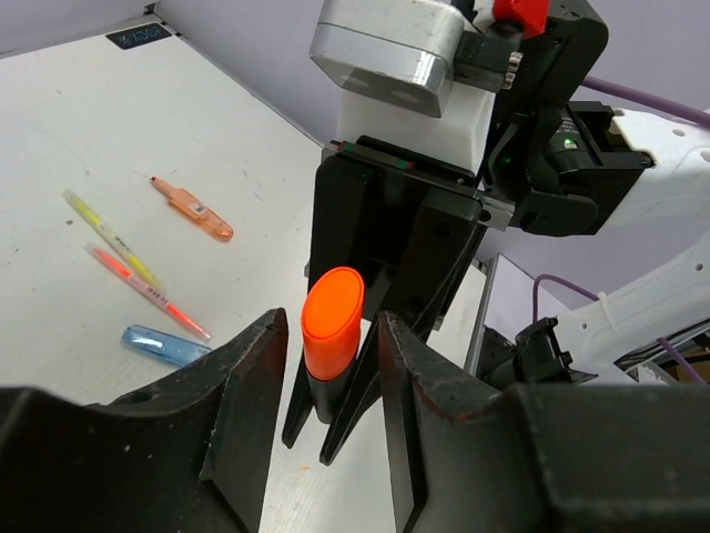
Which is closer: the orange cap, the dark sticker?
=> orange cap
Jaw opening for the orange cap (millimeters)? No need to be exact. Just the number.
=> 18
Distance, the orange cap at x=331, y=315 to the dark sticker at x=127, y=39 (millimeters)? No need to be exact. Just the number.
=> 707
